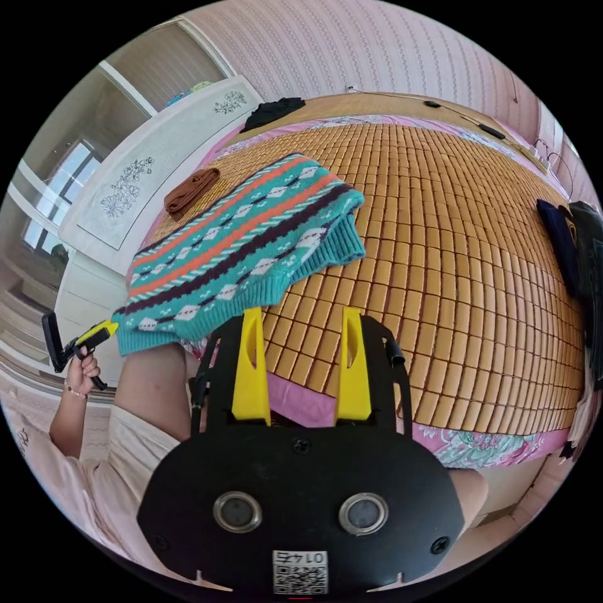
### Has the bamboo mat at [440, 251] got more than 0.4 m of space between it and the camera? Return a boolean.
false

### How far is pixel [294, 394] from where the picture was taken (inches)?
roughly 8.9 in

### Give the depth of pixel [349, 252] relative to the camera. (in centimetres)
roughly 24.6 cm

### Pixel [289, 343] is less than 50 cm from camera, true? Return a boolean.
true

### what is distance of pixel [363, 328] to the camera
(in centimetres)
roughly 9.5 cm

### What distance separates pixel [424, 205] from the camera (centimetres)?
roughly 24.4 cm

